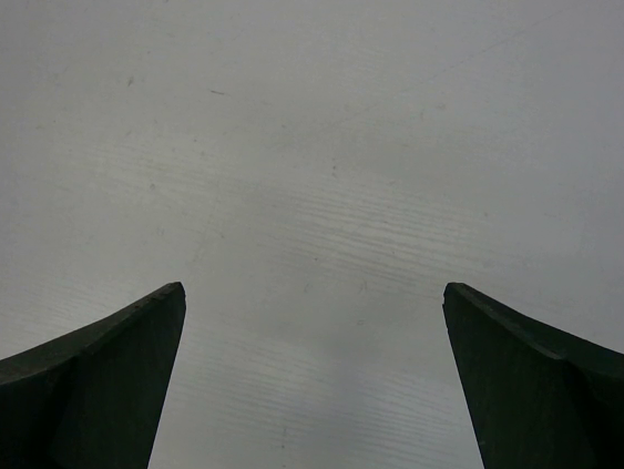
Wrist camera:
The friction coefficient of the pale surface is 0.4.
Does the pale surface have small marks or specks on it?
Yes, there are small dark marks and specks scattered over it.
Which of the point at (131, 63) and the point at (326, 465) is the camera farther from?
point at (131, 63)
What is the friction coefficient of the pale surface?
The pale surface has a friction coefficient of 0.4.
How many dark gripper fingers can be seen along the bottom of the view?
There are two dark gripper fingers.
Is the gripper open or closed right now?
The gripper is open, with its fingers spread apart.
